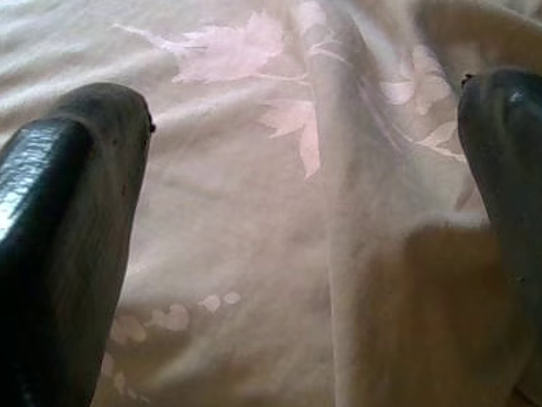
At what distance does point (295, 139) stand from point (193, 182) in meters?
0.046

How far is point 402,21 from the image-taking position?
9.57 inches

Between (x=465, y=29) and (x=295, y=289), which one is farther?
(x=465, y=29)

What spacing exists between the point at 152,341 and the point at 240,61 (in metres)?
0.136

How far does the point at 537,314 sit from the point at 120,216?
63 mm

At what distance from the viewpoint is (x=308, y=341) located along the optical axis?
0.622ft

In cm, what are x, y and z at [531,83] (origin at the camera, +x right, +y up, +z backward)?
(3.9, 1.8, -8.0)

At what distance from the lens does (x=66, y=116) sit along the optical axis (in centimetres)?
7.2

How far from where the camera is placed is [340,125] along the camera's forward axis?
214 millimetres

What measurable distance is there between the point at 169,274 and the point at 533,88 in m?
0.161

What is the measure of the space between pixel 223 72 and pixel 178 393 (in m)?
0.144

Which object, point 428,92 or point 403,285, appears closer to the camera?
point 403,285

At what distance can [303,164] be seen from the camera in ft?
0.732

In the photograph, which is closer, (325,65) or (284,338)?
(284,338)

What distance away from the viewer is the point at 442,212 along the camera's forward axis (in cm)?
19.3

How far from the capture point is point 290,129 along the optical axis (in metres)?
0.234

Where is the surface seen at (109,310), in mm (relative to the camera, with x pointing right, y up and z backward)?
(-24, -16, -84)

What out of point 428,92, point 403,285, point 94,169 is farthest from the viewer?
point 428,92

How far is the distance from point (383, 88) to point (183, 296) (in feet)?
0.381

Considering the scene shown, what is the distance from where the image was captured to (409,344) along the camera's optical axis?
18.4cm

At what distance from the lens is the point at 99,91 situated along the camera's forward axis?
0.279 feet

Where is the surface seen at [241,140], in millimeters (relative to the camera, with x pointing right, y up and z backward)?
(-13, 27, -238)

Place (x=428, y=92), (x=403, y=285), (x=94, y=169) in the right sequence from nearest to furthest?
(x=94, y=169) → (x=403, y=285) → (x=428, y=92)
